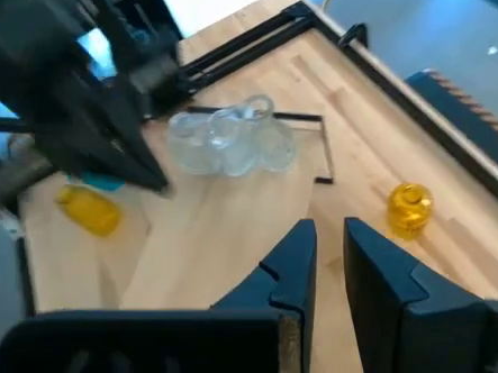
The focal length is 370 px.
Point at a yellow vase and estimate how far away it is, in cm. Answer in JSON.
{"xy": [410, 203], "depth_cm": 48.9}
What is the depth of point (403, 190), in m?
0.502
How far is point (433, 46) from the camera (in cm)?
188.0
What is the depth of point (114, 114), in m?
0.258
